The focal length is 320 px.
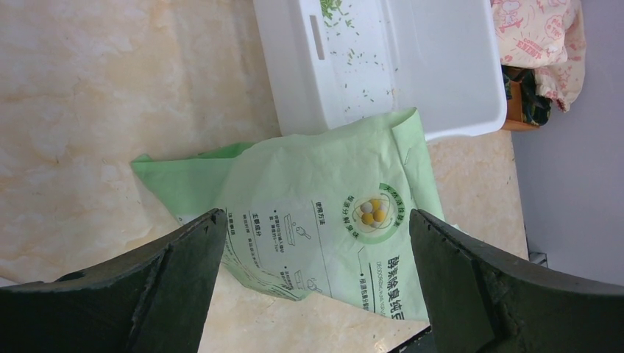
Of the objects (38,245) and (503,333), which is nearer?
(503,333)

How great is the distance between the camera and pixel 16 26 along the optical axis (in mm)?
272

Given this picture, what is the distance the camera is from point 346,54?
1.553ft

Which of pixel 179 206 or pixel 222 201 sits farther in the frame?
pixel 179 206

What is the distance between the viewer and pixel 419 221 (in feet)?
0.446

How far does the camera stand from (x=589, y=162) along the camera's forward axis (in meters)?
0.698

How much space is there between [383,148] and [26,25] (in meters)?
0.325

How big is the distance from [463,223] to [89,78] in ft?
2.039

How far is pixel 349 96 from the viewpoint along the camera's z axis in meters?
0.469

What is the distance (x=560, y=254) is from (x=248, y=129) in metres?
0.819

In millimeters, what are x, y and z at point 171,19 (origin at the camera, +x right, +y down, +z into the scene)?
(-158, -171, 342)

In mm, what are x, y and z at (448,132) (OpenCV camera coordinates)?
(149, -51, 360)

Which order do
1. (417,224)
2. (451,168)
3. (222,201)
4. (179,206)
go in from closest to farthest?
(417,224), (222,201), (179,206), (451,168)

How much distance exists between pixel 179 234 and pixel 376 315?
0.434m

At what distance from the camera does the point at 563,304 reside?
5.6 centimetres

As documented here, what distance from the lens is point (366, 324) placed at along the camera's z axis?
0.463 m

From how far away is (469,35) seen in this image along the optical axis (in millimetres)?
448
